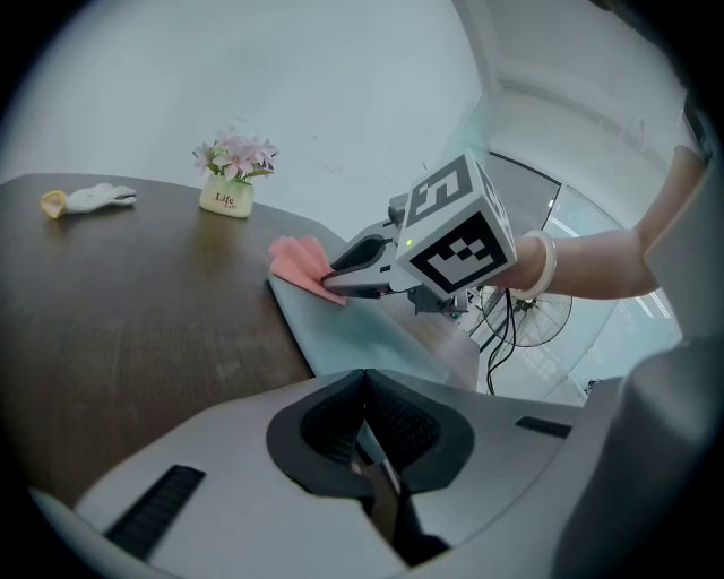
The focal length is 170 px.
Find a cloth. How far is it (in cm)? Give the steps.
Pixel: (298, 261)
Edges: (301, 288), (322, 245)
Span in pixels = √((322 - 301)² + (288 - 245)²) = 48 px
Actual span ≈ 5.9 cm
Depth = focal length · actual span / span in pixels = 170 · 5.9 / 48 = 20.9 cm
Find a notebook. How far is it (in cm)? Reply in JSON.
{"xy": [351, 334], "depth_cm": 17.6}
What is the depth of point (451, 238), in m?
0.089
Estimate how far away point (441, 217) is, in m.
0.087
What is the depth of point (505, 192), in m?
1.871
